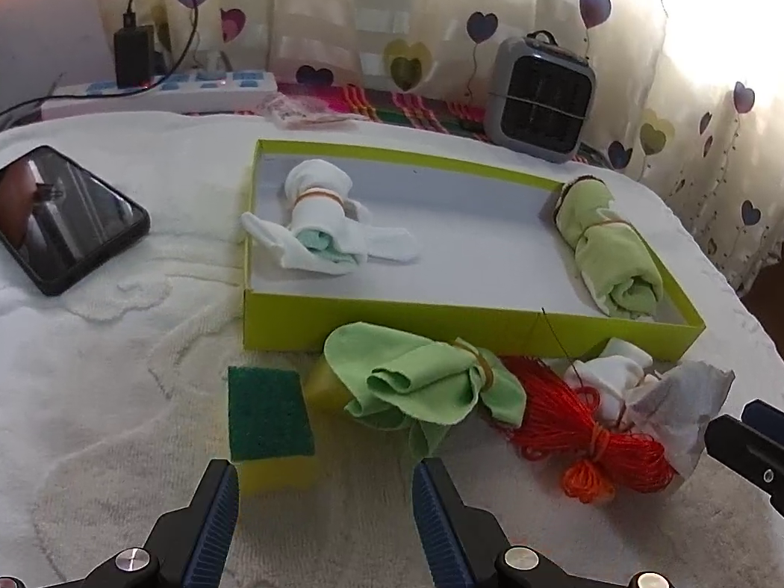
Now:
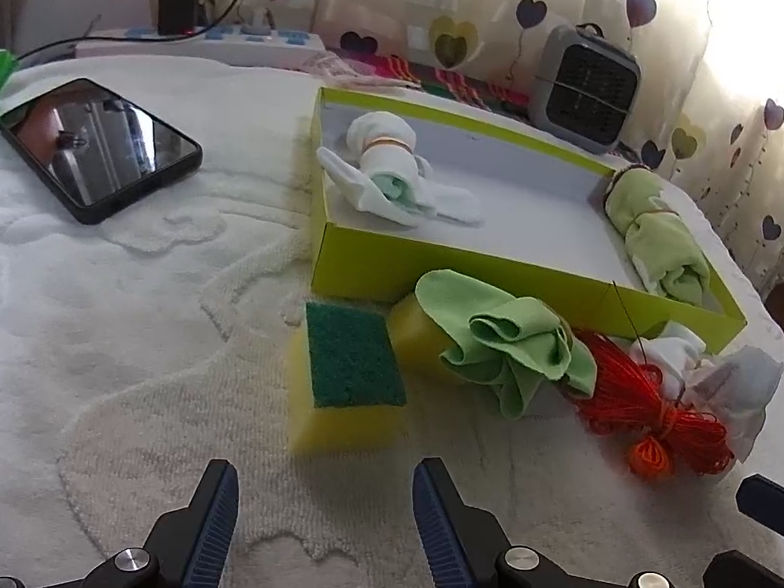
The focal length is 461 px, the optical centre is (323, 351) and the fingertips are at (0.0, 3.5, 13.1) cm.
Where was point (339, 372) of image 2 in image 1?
[253, 429]
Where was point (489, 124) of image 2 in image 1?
[429, 155]
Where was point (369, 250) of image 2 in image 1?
[287, 311]
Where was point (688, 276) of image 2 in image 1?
[639, 286]
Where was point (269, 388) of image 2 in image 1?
[205, 442]
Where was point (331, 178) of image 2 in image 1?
[255, 241]
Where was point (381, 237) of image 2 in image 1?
[295, 297]
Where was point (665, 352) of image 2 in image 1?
[603, 373]
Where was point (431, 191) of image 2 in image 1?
[362, 236]
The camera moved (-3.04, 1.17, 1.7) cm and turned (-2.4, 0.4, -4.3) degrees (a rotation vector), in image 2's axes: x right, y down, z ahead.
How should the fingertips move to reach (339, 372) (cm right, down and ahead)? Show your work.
Match in image 1: (253, 429)
Lens distortion: small
Without the rotation = (253, 429) rotated by (2.4, -0.4, 4.3) degrees = (245, 404)
Shift in x = 245 - 339 = -94 px
Pixels from centre = 245 - 323 = -78 px
Depth = (focal length * move right - pixels from centre * move ahead) / shift = (461 * (-3.04) - (-78) * 1.7) / (-94) = (-1401.44 - (-132.6)) / (-94) = -1268.84 / (-94) = 13.5 cm
Right of the camera = (x - centre x) * depth / focal length = (339 - 323) * 13.5 / 461 = 0.5 cm
Down from the camera = (y - centre y) * depth / focal length = (372 - 351) * 13.5 / 461 = 0.6 cm
From the fingertips = (right, down, depth) - fingertips = (0.5, 0.6, 13.5) - (0.0, 3.5, 13.1) = (0.5, -2.9, 0.4) cm
If I closed now, would that point be between the fingertips? no
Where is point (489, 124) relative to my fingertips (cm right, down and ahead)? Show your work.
Match in image 1: (429, 155)
Lens distortion: too large to triangulate
Depth by eye ~ 26.4 cm
Right of the camera ~ 11.0 cm
Down from the camera ~ -15.0 cm
From the fingertips = (right, down, depth) - fingertips = (11.0, -15.0, 26.4) - (0.0, 3.5, 13.1) = (11.0, -18.5, 13.3) cm
If I closed now, would that point be between the fingertips? no
